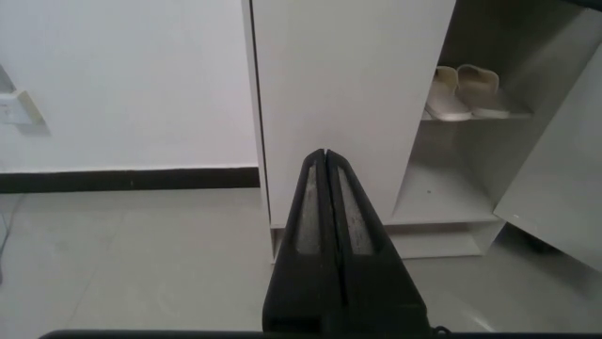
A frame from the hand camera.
Depth-wise, the spot at pixel [83, 278] or the spot at pixel [582, 122]: which comes first? Use a full sentence.
Of the spot at pixel [582, 122] and the spot at pixel [83, 278], the one nearer the lens is the spot at pixel [582, 122].
Any idea how far the spot at pixel [235, 121] is from the spot at pixel [572, 225]? Use a full sentence.
As the crow flies, the spot at pixel [235, 121] to the spot at pixel [572, 225] is 66.4 cm.
How far is the spot at pixel [437, 170] located from the spot at pixel [464, 227]? Use a full sentence.
The actual distance between the spot at pixel [437, 170] and the spot at pixel [464, 227] is close to 14.8 cm.
Work out how far the spot at pixel [572, 225] is from the camera's viewpoint. Use a full sentence.
The camera sees the spot at pixel [572, 225] at a depth of 50.6 cm.
Distance of the spot at pixel [90, 132] from the lens? Use a full sentence.
The camera sees the spot at pixel [90, 132] at a depth of 70.9 cm.
Checking: how far is the spot at pixel [437, 170] from my camera right now? Use a full sentence.
Measured from the camera, the spot at pixel [437, 170] is 69.8 cm away.
Estimate the distance from the camera to the spot at pixel [235, 121]. Use a full sentence.
In this image, the depth of the spot at pixel [235, 121] is roughly 70.8 cm.
Estimate the distance that separates the spot at pixel [83, 278] and the spot at pixel [90, 132]. Use a full sentence.
The actual distance between the spot at pixel [83, 278] and the spot at pixel [90, 132] is close to 32.3 cm.
